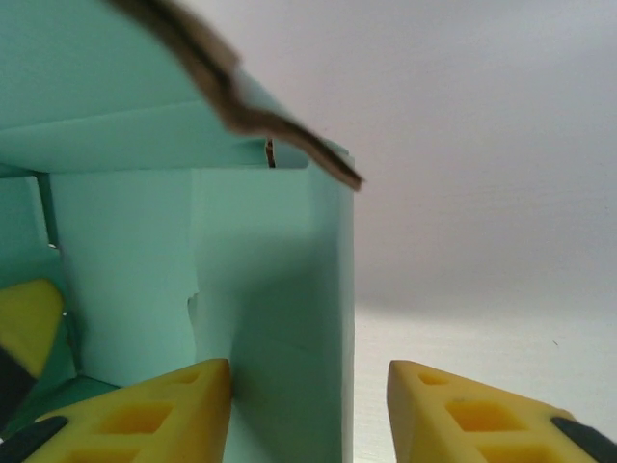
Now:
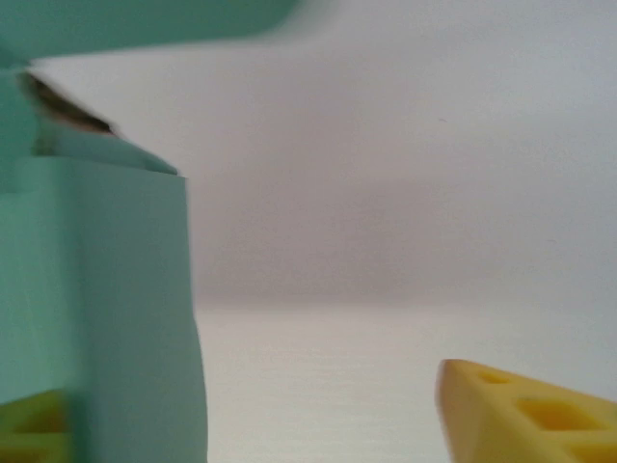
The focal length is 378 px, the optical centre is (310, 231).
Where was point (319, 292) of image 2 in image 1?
[400, 167]
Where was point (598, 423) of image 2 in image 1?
on the gripper
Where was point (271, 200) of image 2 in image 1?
[345, 72]
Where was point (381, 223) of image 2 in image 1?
[477, 76]
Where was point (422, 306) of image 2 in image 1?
[529, 170]
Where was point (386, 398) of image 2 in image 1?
[478, 278]
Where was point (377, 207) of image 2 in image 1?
[472, 58]
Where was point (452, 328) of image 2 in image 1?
[570, 194]
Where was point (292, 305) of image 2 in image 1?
[370, 183]
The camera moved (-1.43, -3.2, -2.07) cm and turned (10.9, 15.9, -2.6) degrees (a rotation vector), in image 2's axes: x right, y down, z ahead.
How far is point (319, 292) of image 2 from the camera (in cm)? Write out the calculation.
Same point in image 1: (400, 167)
Lens distortion: small
With the camera's turn undone = (400, 167) rotated by (-10.9, -15.9, 2.6) degrees = (294, 242)
Disparity in y = 242 − 292 = -50 px
Pixels from centre = 242 − 231 = 11 px
Depth = (focal length × move down − pixels from centre × move ahead) ÷ disparity = (378 × (-3.2) − 11 × (-2.07)) ÷ (-50) = (-1209.6 − (-22.77)) ÷ (-50) = -1186.83 ÷ (-50) = 23.7 cm
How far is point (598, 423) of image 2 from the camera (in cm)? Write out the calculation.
Same point in image 1: it moves with the camera, so can't triangulate
Depth by eye ≈ 6.3 cm
